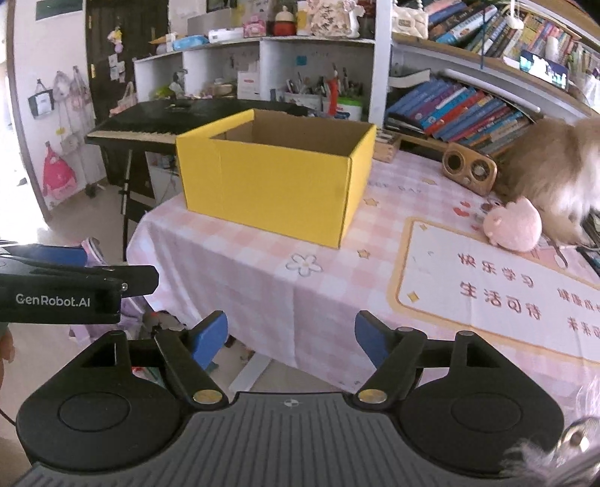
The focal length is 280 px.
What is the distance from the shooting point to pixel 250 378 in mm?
920

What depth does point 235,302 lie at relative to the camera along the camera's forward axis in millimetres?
372

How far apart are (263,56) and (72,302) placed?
959 millimetres

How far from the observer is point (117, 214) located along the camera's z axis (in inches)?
70.05

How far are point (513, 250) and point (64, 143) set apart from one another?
2.712 meters

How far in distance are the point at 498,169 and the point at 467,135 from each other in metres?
0.157

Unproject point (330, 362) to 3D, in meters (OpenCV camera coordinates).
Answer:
(0.054, 0.147, 0.344)

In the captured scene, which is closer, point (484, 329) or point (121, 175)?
point (484, 329)

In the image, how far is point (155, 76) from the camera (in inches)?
45.45

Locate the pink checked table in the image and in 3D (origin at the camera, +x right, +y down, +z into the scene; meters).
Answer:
[270, 285], at (-0.021, 0.040, 0.314)

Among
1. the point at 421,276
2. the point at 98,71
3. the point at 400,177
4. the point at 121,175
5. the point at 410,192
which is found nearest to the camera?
the point at 421,276

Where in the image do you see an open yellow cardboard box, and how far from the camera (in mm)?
(270, 187), 323 mm

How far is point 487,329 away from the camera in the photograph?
23.9cm

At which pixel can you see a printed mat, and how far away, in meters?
(499, 292), 0.281 meters

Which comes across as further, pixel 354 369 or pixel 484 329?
pixel 354 369

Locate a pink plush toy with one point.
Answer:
(513,224)

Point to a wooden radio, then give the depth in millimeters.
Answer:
(471,168), 496 millimeters

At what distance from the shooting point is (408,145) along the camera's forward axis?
717mm

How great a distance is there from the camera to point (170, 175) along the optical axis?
1.308 m

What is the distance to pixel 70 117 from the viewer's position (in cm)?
159.1

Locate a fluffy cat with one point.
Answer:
[551,165]

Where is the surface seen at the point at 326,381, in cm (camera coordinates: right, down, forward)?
(5.5, 19.3, 37.9)

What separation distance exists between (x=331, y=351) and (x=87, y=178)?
2.595 meters
